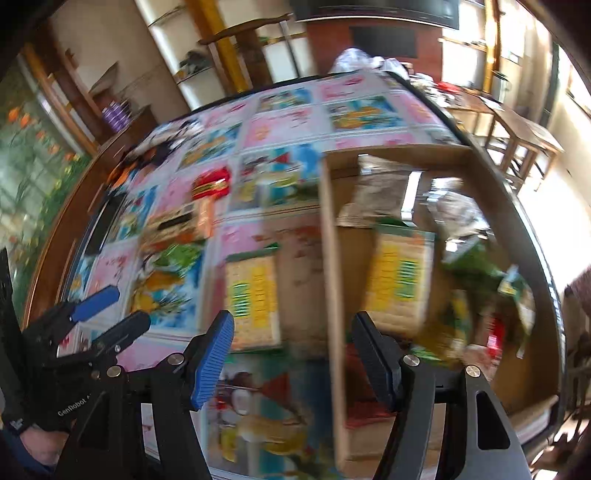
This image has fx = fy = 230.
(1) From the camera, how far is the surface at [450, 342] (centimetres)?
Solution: ~11.7 centimetres
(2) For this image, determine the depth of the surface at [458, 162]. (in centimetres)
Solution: ~21.2 centimetres
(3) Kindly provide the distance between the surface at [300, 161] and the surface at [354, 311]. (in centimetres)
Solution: ~21.6 centimetres
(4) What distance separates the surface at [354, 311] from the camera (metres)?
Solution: ~0.182 metres
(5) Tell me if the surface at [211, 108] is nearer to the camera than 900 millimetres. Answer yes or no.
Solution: Yes
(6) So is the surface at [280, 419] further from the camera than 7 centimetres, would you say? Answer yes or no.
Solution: Yes
